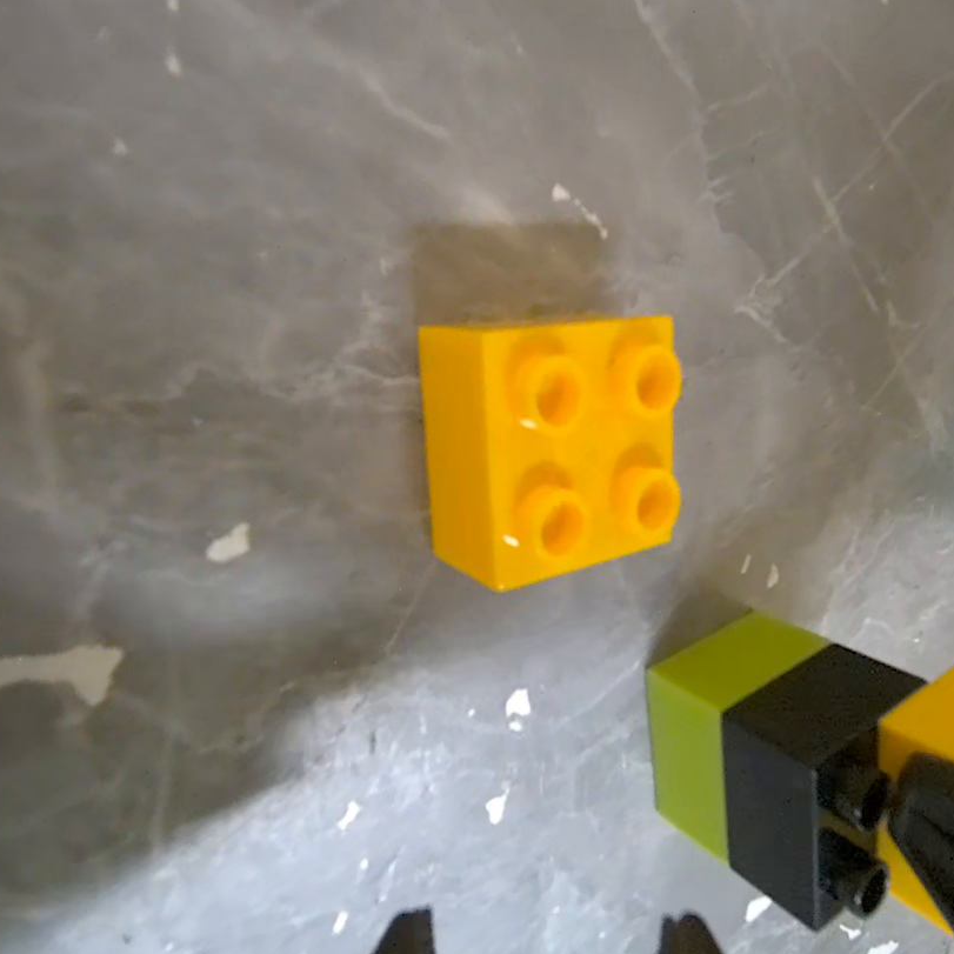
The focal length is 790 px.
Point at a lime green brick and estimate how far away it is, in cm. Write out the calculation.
Position in the image: (736, 659)
Edges: (664, 815), (758, 614)
Size in the image = √((758 − 664)² + (815 − 614)²) = 222 px
Physical size ≈ 4.1 cm
Depth = focal length × physical size ÷ size in the image = 790 × 4.1 ÷ 222 = 14.6 cm
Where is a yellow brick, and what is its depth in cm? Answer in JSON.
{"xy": [548, 404], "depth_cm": 10.0}
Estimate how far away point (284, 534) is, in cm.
10.4
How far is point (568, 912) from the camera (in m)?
0.15
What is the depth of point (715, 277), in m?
0.14
